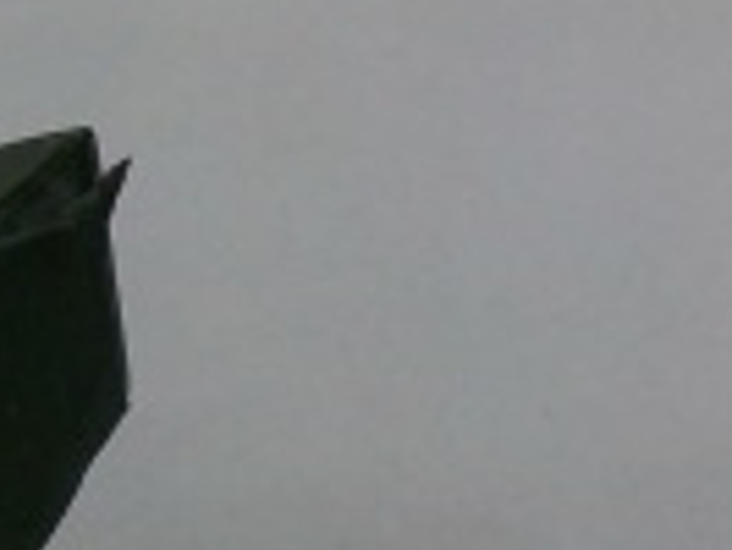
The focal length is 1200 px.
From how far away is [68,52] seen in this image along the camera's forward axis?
0.26m

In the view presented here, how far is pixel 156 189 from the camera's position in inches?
8.87

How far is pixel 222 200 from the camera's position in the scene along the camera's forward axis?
223 mm

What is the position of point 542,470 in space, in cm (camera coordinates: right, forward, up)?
(2.6, 17.5, -2.8)

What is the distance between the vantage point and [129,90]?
250 millimetres

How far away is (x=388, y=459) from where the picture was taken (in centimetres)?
17.8

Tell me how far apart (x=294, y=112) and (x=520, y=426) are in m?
0.09

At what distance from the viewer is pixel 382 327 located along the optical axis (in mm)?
198

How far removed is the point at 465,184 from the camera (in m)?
0.23

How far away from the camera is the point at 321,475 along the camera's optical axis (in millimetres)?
176

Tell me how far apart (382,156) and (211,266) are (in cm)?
4.3

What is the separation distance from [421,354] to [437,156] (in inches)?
2.11

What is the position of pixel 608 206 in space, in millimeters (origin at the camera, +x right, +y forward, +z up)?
(46, 221, 13)

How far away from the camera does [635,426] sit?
0.593ft

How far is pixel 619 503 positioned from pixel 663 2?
15.5cm

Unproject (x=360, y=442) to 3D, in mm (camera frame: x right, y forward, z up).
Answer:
(0, 180, -24)
